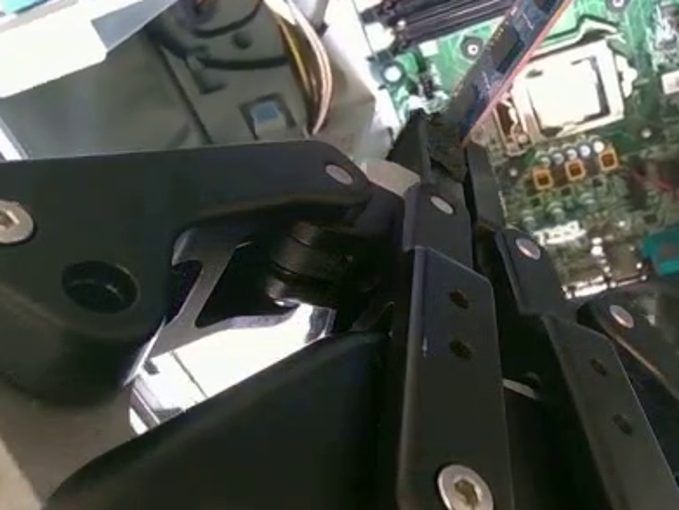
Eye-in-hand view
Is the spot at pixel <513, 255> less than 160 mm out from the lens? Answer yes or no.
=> yes
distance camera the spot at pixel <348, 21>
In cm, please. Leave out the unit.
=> 34.4
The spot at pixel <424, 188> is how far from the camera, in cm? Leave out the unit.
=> 12.5
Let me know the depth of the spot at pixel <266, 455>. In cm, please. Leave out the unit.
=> 6.8
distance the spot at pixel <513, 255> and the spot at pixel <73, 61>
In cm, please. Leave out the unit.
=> 15.9
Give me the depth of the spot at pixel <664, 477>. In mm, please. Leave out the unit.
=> 74
